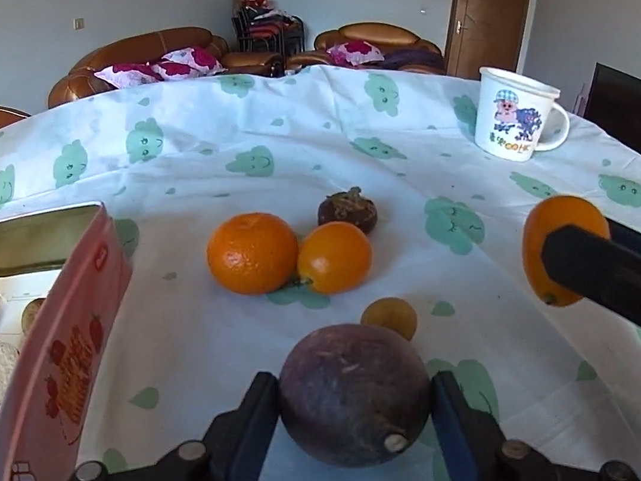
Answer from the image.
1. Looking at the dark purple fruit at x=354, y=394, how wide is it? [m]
0.046 m
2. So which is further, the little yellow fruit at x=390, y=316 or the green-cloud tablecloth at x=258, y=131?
the green-cloud tablecloth
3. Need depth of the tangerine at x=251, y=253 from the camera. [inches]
6.7 in
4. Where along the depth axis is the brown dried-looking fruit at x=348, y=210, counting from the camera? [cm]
22.0 cm
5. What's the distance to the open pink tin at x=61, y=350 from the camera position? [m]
0.112 m
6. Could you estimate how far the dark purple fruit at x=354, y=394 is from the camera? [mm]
97 mm
